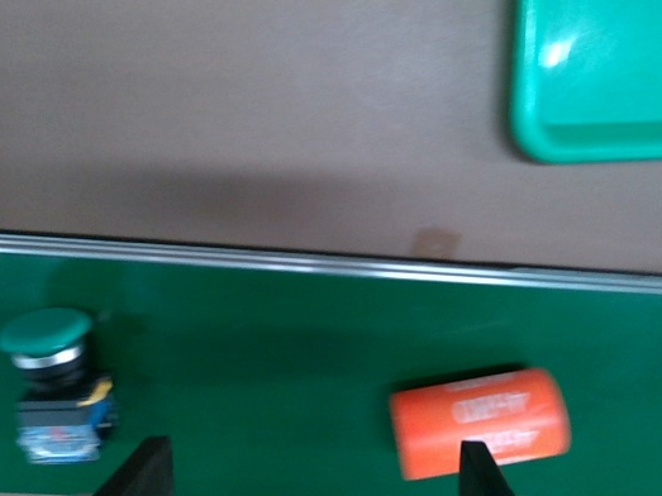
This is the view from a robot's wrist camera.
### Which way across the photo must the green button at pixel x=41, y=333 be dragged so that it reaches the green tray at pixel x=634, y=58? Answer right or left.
Right

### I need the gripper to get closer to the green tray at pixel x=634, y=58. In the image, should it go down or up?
Up

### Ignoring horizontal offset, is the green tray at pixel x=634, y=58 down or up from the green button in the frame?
Up

